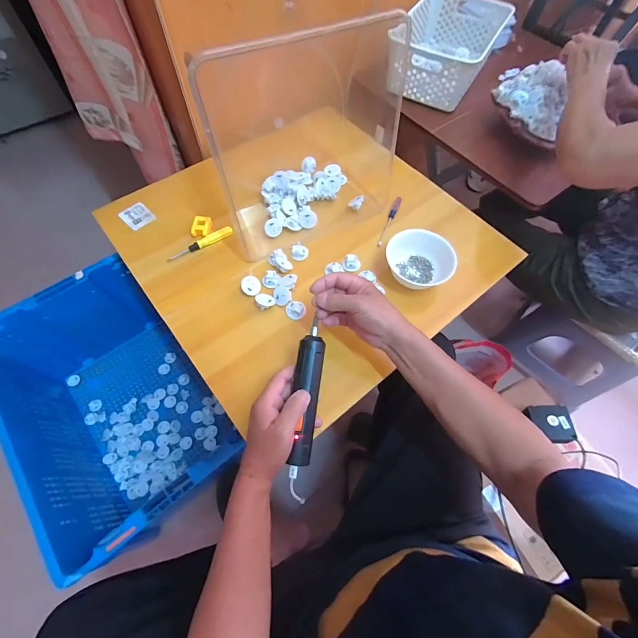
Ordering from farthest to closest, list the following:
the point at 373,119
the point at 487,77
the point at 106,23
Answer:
the point at 487,77
the point at 373,119
the point at 106,23

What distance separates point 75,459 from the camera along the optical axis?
77.4 centimetres

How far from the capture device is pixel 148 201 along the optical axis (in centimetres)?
65.4

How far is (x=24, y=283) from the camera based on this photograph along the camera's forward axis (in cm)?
164.9

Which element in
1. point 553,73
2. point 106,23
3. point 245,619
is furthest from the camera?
point 553,73

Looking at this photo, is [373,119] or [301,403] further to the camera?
[373,119]

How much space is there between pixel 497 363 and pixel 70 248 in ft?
6.716

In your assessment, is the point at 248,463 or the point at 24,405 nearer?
the point at 248,463

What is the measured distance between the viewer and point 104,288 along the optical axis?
0.846m

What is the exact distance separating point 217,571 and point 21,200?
193.9 centimetres

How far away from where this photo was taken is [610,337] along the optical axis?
748mm

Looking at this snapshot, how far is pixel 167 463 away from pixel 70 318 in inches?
18.20

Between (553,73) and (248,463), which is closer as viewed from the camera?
(248,463)

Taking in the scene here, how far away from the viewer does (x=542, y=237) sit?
2.544 ft

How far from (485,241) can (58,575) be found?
96.8cm

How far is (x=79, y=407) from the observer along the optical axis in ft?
3.045

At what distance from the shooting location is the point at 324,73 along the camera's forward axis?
28.01 inches

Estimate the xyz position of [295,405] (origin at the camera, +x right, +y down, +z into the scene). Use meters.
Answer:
(-0.029, 0.105, 0.398)

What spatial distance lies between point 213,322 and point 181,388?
1.728 ft

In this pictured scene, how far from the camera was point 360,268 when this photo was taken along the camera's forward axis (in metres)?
0.587

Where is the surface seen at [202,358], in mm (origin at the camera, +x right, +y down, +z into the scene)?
(-176, 60, 493)

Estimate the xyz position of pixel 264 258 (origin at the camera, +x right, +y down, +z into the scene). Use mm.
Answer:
(-98, -110, 588)

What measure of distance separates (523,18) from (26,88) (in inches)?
73.18
